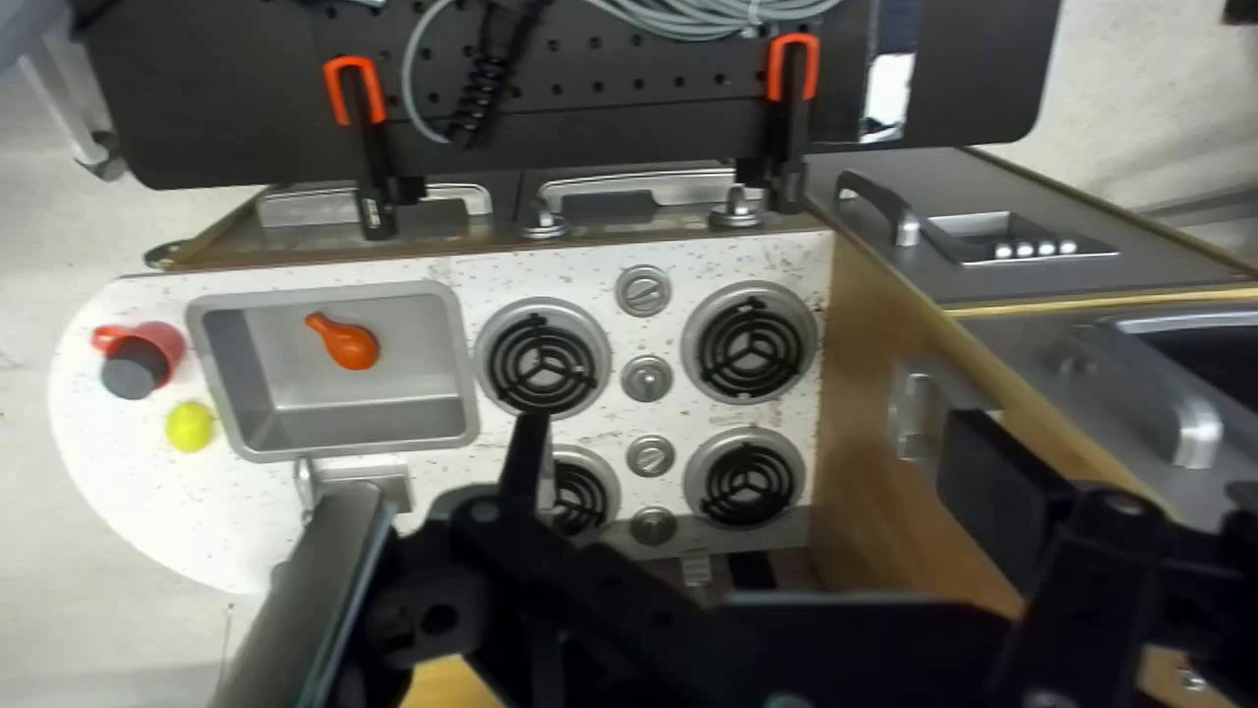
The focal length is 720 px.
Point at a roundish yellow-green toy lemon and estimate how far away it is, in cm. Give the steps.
Location: (191, 427)
Edge pixels: (189, 402), (189, 452)
Apparent size = 452 - 402 = 50 px
Actual size ≈ 4.8 cm
Depth = focal length * actual size / apparent size = 720 * 4.8 / 50 = 69.1 cm
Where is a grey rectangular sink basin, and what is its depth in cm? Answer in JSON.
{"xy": [413, 365], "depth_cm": 77.5}
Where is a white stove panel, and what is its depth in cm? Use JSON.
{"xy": [650, 418], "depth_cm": 74.6}
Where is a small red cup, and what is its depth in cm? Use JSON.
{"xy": [170, 347], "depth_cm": 64.9}
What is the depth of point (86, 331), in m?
0.665
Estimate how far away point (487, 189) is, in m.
0.758
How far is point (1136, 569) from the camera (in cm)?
9.3
